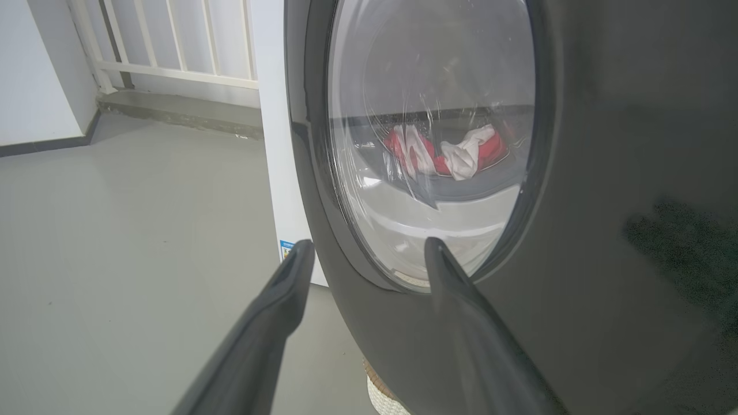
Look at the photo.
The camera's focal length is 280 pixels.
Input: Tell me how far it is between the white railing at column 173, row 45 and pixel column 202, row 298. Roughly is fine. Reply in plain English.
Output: 1.13 metres or so.
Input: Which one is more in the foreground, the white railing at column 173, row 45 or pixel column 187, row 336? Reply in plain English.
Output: Pixel column 187, row 336, I think.
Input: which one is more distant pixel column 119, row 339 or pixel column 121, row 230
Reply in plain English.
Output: I'd go with pixel column 121, row 230.
